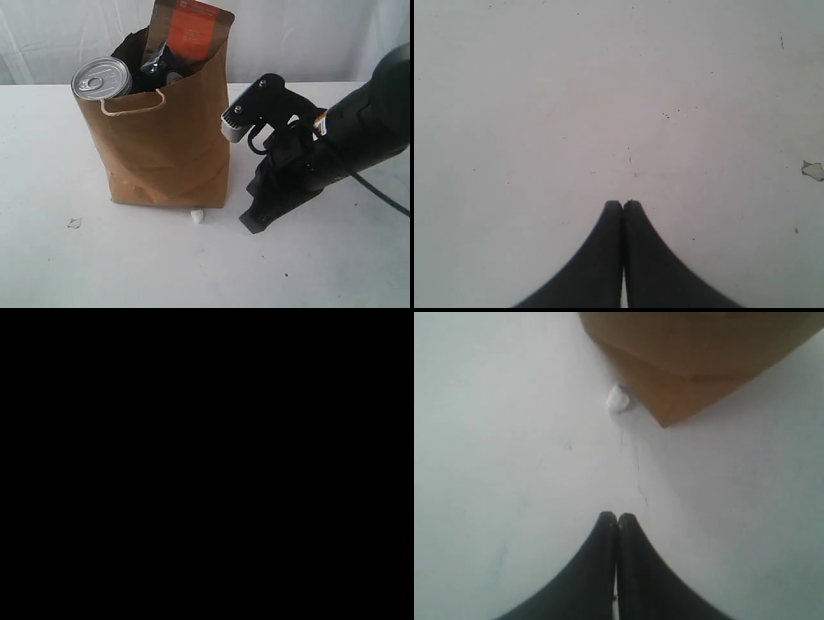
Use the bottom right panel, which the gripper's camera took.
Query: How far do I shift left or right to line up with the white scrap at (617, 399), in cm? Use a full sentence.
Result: Lining my fingers up with the white scrap at (617, 399) takes a sideways move of 0.7 cm to the right.
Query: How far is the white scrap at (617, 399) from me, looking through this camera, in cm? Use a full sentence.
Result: In this image, the depth of the white scrap at (617, 399) is roughly 29.0 cm.
